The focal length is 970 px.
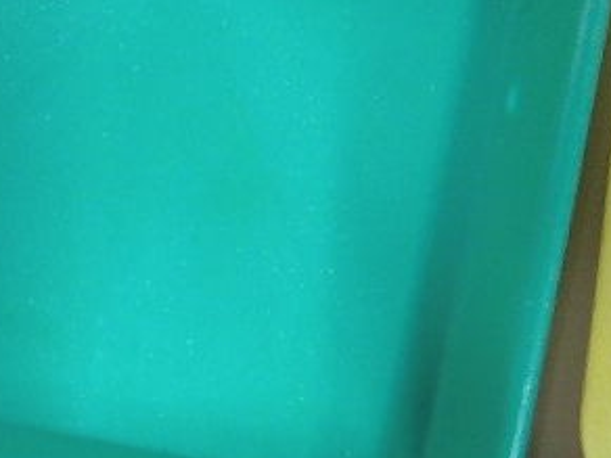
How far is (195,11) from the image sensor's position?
0.974 ft

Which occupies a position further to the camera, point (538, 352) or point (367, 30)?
point (367, 30)

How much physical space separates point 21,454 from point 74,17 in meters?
0.129

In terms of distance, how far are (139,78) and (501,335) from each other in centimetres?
13.0

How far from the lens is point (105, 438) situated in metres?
0.280

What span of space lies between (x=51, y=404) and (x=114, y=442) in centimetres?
2.2

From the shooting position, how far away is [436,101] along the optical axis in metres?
0.305

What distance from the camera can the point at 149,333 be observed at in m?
0.285

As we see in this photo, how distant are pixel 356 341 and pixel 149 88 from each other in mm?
98

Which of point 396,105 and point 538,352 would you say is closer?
point 538,352

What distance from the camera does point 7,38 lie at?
0.286m

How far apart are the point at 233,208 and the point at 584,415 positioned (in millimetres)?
116

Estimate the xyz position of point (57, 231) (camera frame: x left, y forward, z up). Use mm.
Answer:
(73, 283, 0)

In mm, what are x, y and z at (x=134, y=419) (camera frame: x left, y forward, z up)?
(50, 281, -56)

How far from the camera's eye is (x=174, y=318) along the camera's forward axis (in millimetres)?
286

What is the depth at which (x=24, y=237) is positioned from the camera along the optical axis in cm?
28.1

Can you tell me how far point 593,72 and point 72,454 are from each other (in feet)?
0.602

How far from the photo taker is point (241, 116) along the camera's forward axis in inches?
11.64

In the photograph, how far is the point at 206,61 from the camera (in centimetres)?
29.6

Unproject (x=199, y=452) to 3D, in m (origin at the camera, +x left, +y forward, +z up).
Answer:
(0.031, 0.284, -0.066)
